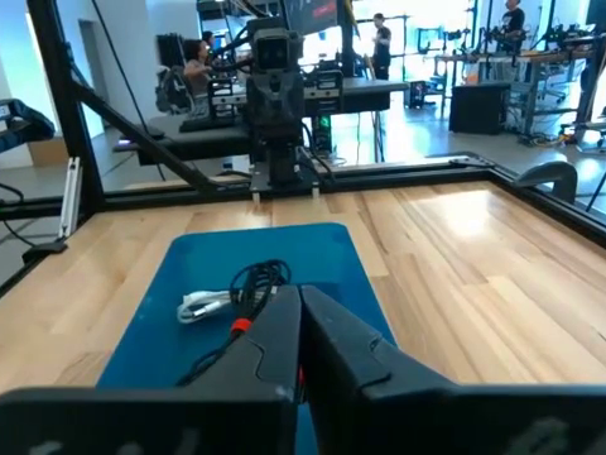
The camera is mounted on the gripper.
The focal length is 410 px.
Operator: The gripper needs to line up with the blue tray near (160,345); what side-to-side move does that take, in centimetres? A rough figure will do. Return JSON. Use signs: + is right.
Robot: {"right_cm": -10}
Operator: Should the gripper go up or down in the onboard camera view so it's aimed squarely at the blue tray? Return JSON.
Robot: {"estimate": "down"}
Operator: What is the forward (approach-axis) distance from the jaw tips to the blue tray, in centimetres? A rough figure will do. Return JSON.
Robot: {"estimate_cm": 20}
